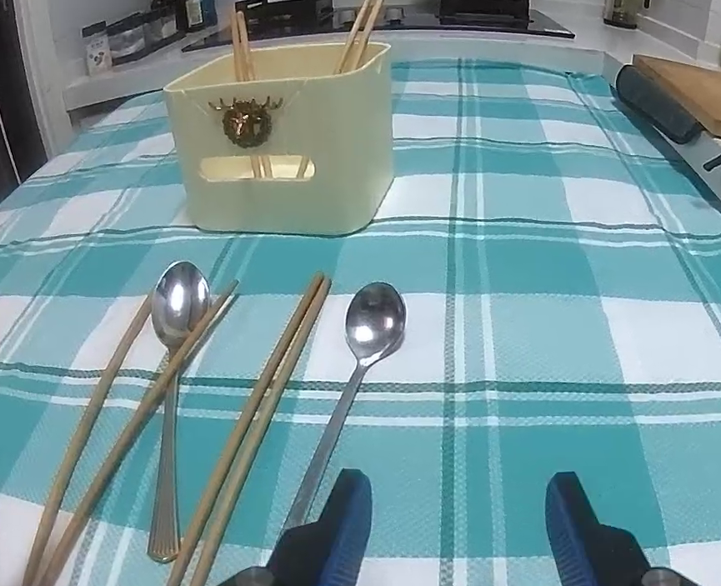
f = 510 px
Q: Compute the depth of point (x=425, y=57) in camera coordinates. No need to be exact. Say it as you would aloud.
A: Seventy-seven centimetres
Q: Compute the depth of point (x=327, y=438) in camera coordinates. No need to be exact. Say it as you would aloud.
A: Twenty-four centimetres
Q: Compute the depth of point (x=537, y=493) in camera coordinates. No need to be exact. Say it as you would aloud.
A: Twenty centimetres
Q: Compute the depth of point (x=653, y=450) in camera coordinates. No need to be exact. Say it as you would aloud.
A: Twenty-one centimetres
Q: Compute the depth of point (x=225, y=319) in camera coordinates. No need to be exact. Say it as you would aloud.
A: Thirty-two centimetres
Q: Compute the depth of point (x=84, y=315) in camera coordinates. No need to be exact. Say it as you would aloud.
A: Thirty-four centimetres
